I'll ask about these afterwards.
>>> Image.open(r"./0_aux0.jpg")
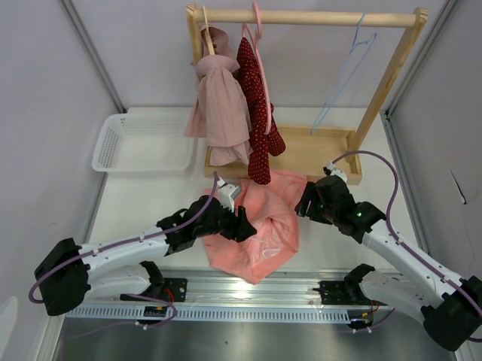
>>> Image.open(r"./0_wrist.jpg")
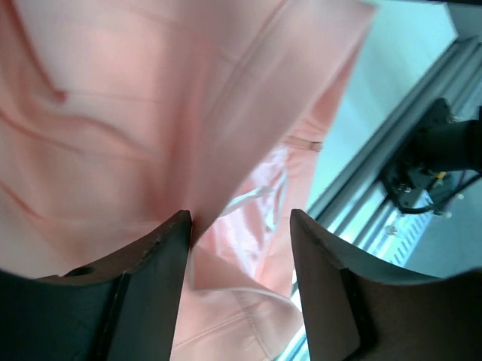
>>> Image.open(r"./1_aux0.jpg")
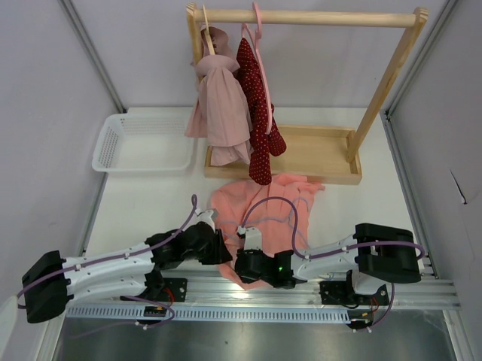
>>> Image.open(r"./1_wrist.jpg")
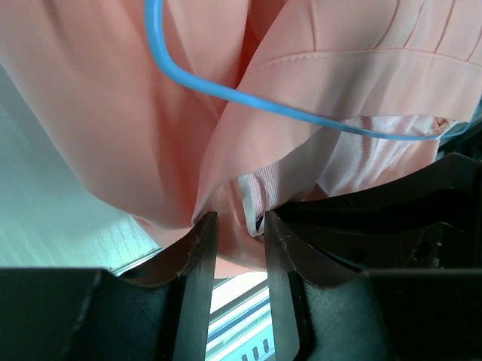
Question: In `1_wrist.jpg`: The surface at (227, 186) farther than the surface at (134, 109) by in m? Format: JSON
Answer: {"estimate_m": 0.034}

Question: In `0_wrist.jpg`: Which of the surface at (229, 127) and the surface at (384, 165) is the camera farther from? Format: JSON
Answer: {"estimate": "surface at (384, 165)"}

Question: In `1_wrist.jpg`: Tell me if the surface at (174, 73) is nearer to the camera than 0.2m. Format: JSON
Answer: {"estimate": true}

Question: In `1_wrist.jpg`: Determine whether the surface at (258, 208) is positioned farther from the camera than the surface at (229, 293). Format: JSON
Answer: {"estimate": false}

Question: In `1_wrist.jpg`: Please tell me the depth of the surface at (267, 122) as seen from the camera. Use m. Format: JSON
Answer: {"estimate_m": 0.118}

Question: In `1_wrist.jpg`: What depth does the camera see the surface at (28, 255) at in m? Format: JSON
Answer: {"estimate_m": 0.129}

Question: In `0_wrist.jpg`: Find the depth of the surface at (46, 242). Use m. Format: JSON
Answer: {"estimate_m": 0.160}

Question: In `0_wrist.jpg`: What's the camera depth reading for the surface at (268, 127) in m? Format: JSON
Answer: {"estimate_m": 0.163}

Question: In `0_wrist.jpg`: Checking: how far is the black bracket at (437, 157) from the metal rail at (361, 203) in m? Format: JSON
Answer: {"estimate_m": 0.126}

